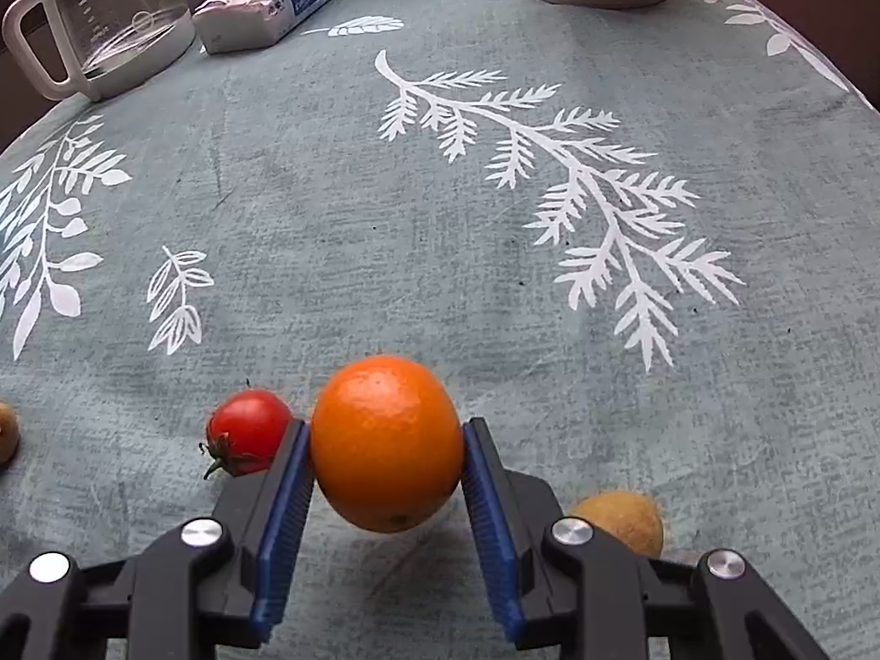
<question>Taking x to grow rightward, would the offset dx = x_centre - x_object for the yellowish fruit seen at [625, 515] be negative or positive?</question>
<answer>negative</answer>
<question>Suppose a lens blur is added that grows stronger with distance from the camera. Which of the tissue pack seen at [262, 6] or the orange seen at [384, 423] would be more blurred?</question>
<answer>the tissue pack</answer>
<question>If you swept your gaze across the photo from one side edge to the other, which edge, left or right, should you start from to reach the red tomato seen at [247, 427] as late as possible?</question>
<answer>right</answer>
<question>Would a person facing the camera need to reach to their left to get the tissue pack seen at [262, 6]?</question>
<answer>no</answer>
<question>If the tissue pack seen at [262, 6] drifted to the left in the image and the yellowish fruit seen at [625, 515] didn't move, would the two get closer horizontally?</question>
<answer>no</answer>
